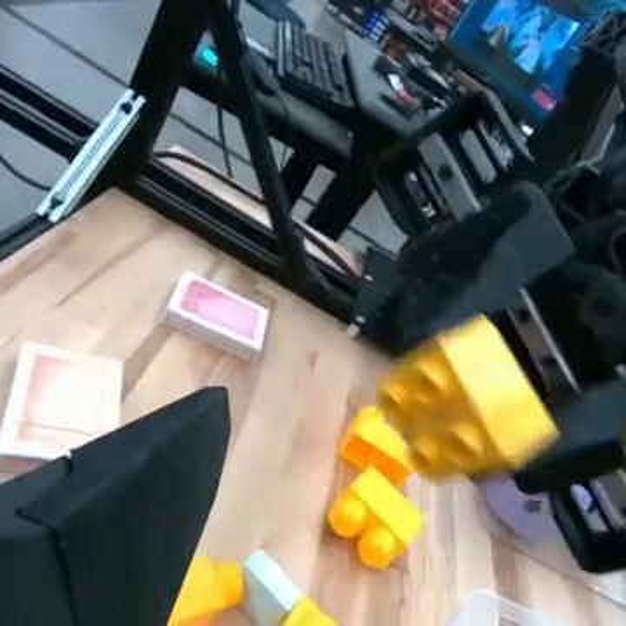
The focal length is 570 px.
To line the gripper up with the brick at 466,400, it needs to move 11 mm right.
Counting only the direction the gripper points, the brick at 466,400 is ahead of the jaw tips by 24 mm.
